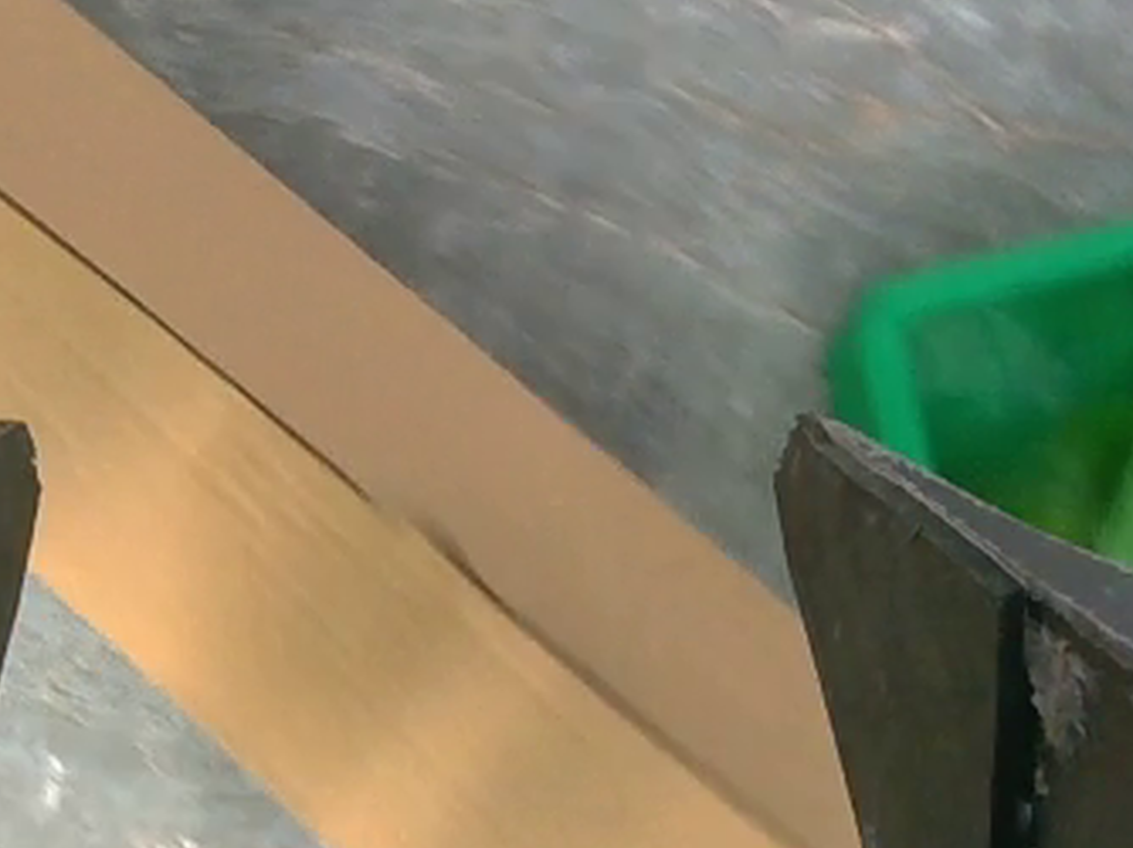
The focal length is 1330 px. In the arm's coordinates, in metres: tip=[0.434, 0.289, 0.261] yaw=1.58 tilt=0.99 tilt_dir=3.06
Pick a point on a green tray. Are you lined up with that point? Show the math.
Green tray: pixel (965, 357)
Going straight down, the gripper lands at: (360, 447)
Gap right in the picture ≈ 0.210 m
Gap up in the picture ≈ 0.022 m
Picture right, in the arm's axes = (cos(yaw), sin(yaw)) = (cos(1.58), sin(1.58)) = (-0.009, 1.000)
Picture up, in the arm's axes = (-sin(yaw), cos(yaw)) = (-1.000, -0.009)
Move = gap right × picture right + gap up × picture up = 0.210 × (-0.009, 1.000) + 0.022 × (-1.000, -0.009) = (-0.024, 0.210) m
New position = tip + move = (0.434, 0.289) + (-0.024, 0.210) = (0.410, 0.499) m
Length of the move = √((-0.024)² + 0.210²) = 0.211 m
Lined up (within 0.02 m)? 0.211 ≥ 0.02, so no
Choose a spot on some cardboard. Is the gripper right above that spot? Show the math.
Cardboard: pixel (544, 714)
Going straight down, the gripper lands at: (360, 447)
Gap right in the picture ≈ 0.028 m
Gap up in the picture ≈ -0.041 m
Picture right, in the arm's axes = (cos(yaw), sin(yaw)) = (cos(1.58), sin(1.58)) = (-0.009, 1.000)
Picture up, in the arm's axes = (-sin(yaw), cos(yaw)) = (-1.000, -0.009)
Move = gap right × picture right + gap up × picture up = 0.028 × (-0.009, 1.000) + (-0.041) × (-1.000, -0.009) = (0.041, 0.028) m
New position = tip + move = (0.434, 0.289) + (0.041, 0.028) = (0.475, 0.317) m
Length of the move = √(0.041² + 0.028²) = 0.050 m
Lined up (within 0.02 m)? 0.050 ≥ 0.02, so no
